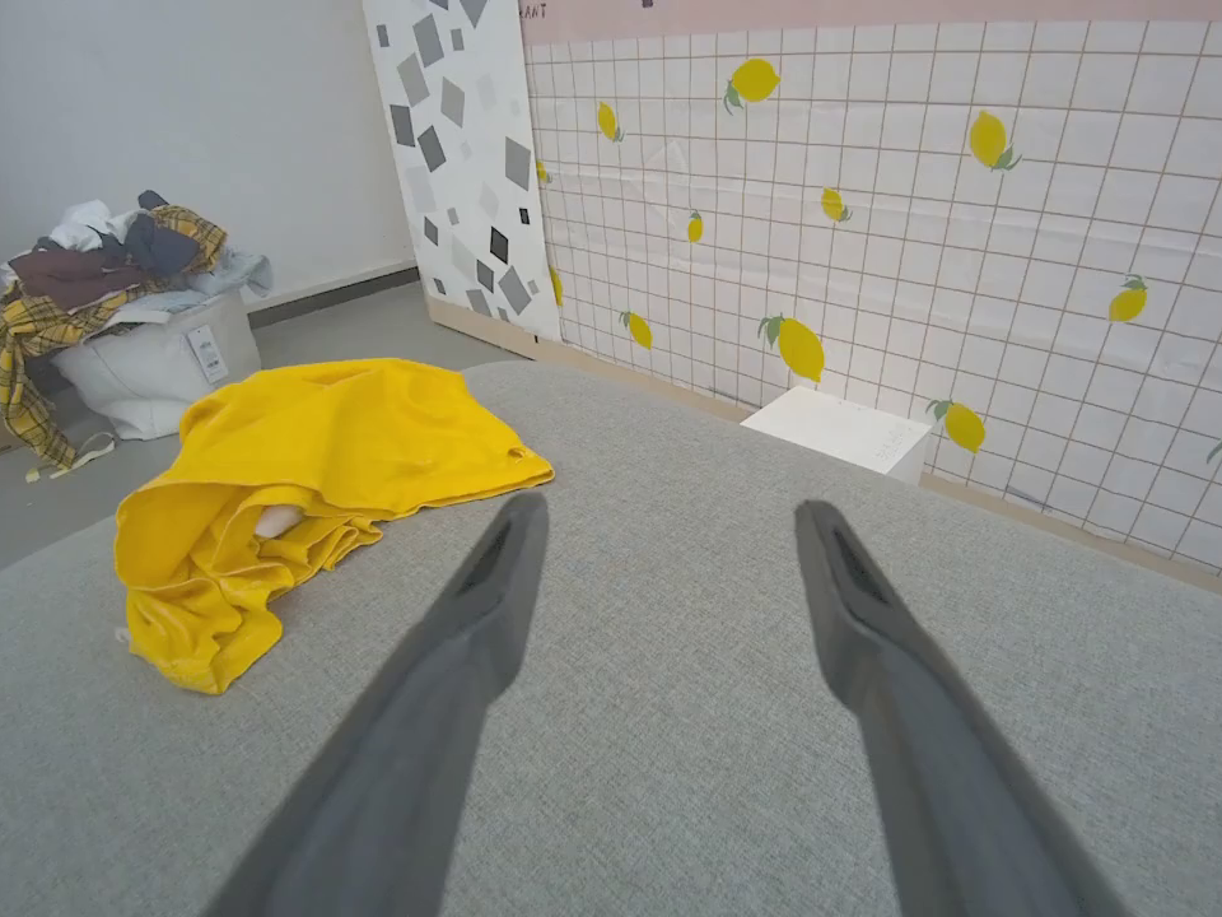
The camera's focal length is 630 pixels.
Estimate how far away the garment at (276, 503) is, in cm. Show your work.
Actual span ≈ 22.7 cm
Edge pixels: (127, 600), (463, 382)
Apparent span = sqrt((463 - 127)^2 + (600 - 382)^2) = 401 px
Depth = focal length * actual span / apparent span = 630 * 22.7 / 401 = 35.7 cm
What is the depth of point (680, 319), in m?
1.106
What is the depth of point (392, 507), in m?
0.369
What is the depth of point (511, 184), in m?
1.239
